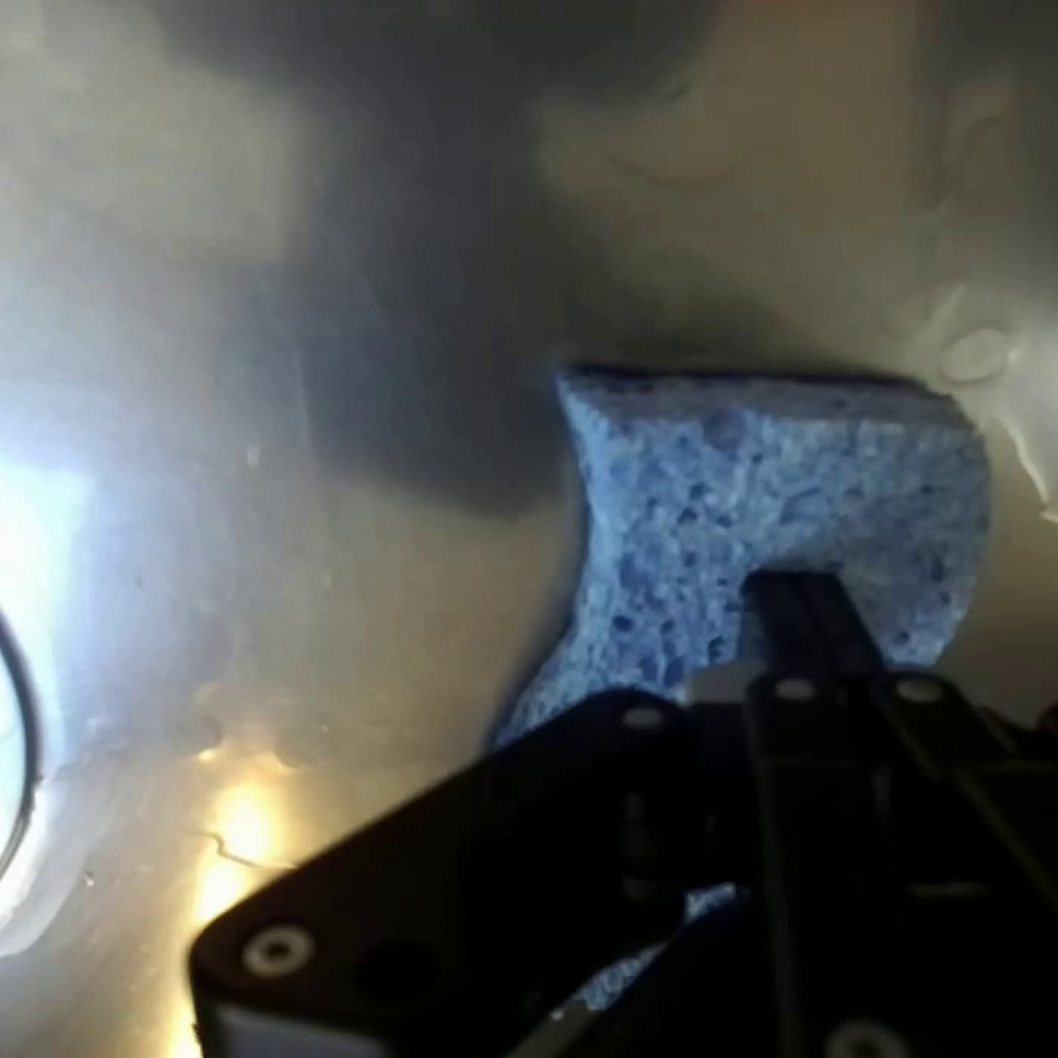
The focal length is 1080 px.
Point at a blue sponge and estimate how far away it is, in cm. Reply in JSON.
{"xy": [792, 487], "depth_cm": 16.4}
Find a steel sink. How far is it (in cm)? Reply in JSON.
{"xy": [307, 441], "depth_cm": 15.8}
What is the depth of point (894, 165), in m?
0.16
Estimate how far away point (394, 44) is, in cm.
13.8
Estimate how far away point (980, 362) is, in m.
0.18
